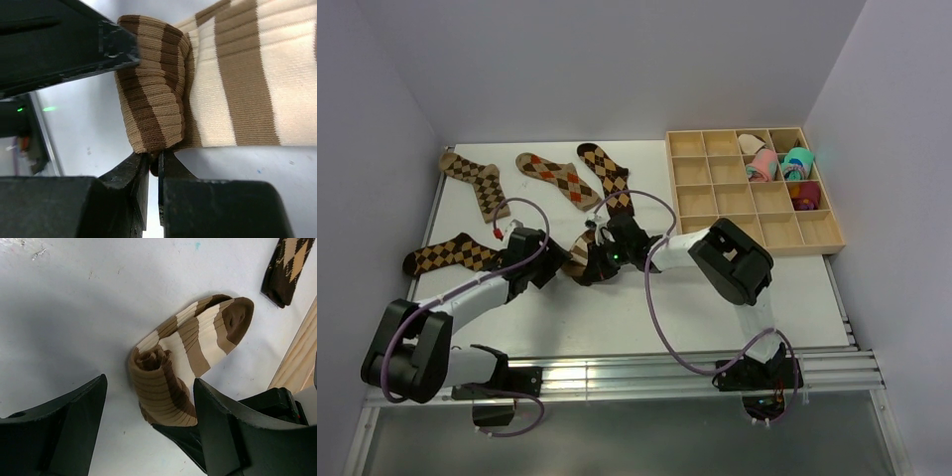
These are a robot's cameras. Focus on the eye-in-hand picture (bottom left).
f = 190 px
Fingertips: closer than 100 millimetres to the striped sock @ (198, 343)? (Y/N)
Y
